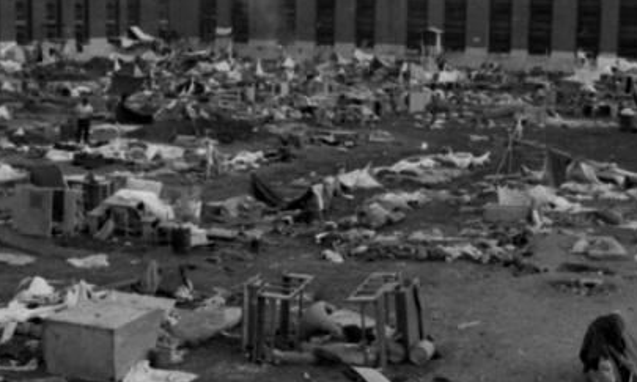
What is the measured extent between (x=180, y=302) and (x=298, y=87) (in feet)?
98.1

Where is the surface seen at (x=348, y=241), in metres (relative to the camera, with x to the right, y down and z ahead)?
(0.52, 0.86, 17.72)

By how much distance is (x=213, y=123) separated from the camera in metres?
30.4

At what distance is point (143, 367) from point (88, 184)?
8185mm

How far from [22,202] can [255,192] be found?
4.80 m

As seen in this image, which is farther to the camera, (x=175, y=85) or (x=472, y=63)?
(x=472, y=63)

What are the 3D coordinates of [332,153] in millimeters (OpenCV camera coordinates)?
(396, -1051, 28340)

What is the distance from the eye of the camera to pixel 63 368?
1122 centimetres

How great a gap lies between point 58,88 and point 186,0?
88.7 feet

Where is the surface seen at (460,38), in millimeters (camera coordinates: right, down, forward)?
(8582, -9252, 61642)

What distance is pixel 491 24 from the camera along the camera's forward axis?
61.0 metres

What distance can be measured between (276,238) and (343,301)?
4.42 meters

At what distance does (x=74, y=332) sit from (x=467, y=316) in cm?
524

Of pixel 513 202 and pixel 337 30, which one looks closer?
pixel 513 202

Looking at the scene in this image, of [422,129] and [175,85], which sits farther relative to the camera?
[175,85]

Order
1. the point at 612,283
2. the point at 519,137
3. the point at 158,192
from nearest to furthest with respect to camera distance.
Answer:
1. the point at 612,283
2. the point at 158,192
3. the point at 519,137

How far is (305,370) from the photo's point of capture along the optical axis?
11591 mm

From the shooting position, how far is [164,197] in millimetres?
19730

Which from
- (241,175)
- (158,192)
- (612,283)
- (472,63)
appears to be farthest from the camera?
(472,63)

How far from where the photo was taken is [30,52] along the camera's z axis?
54447 millimetres

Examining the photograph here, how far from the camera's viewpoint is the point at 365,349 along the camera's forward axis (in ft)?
38.7

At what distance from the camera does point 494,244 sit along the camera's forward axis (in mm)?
17517

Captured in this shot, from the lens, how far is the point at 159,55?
57.9m
